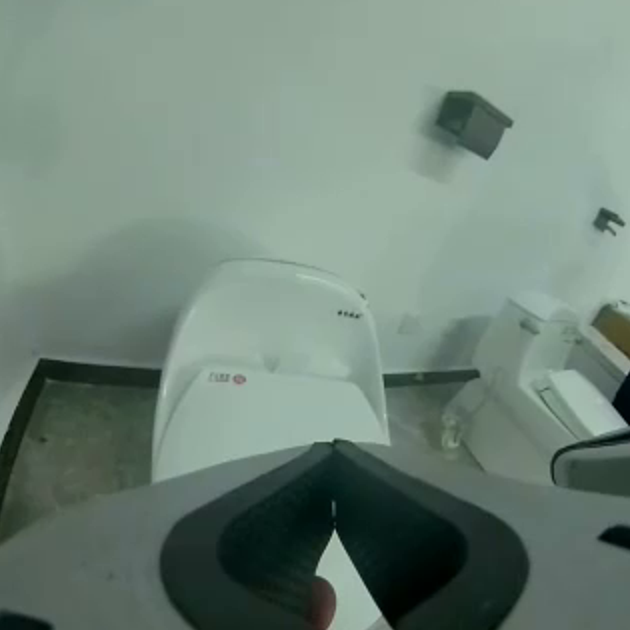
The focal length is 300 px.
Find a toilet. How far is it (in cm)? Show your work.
Location: (271, 383)
Edges: (163, 376), (377, 340)
Apparent size = √((377 - 163)² + (376 - 340)²) = 217 px
True size ≈ 39.9 cm
Depth = focal length · true size / apparent size = 300 · 39.9 / 217 = 55.2 cm
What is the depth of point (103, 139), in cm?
51.8
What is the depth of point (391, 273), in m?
0.95
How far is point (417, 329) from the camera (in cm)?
114.2
